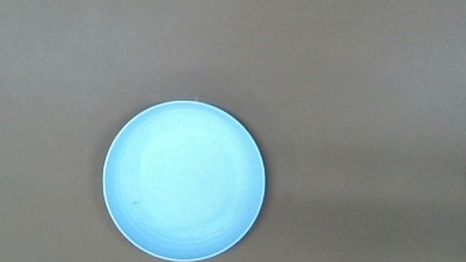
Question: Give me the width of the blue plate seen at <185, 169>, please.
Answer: 19.7 cm

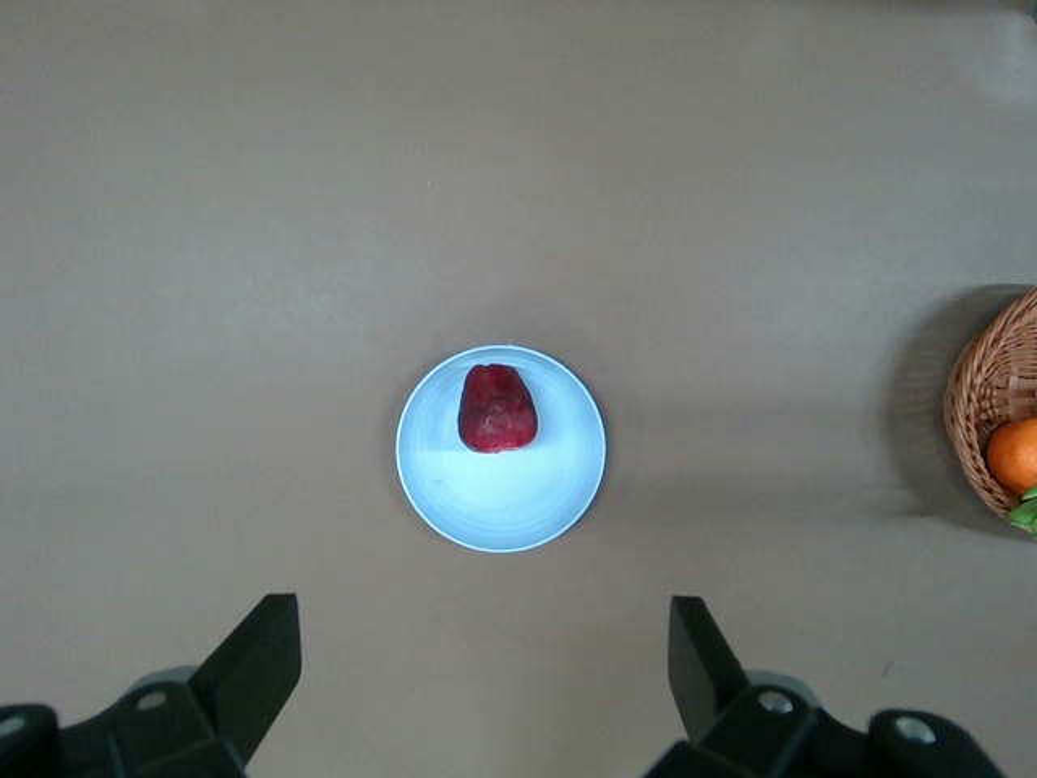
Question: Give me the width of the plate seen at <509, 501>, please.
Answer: 19.9 cm

